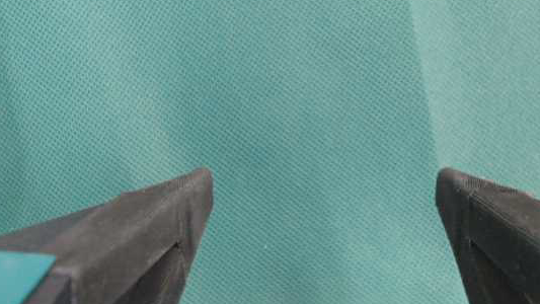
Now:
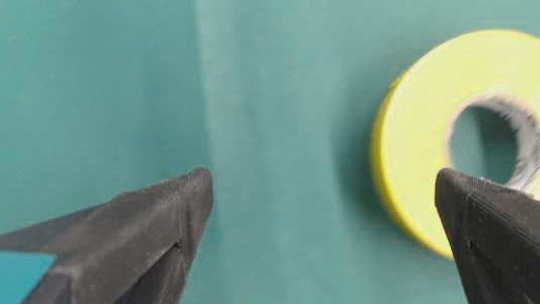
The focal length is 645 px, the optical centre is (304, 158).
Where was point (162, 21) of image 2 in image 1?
out of view
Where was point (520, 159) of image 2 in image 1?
out of view
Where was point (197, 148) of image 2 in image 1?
[403, 54]
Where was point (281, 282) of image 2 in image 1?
hidden
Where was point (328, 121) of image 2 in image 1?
out of view
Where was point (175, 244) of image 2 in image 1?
on the gripper
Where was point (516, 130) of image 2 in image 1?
out of view
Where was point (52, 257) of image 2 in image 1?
on the gripper
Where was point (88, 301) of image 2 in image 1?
on the gripper
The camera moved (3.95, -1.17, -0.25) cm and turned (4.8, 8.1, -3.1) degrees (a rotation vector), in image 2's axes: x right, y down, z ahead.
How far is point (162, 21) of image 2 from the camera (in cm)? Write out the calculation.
Match in image 1: out of view, so can't triangulate
Depth ≈ 21.9 cm
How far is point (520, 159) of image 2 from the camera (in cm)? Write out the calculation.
Match in image 1: out of view, so can't triangulate
Depth ≈ 22.3 cm
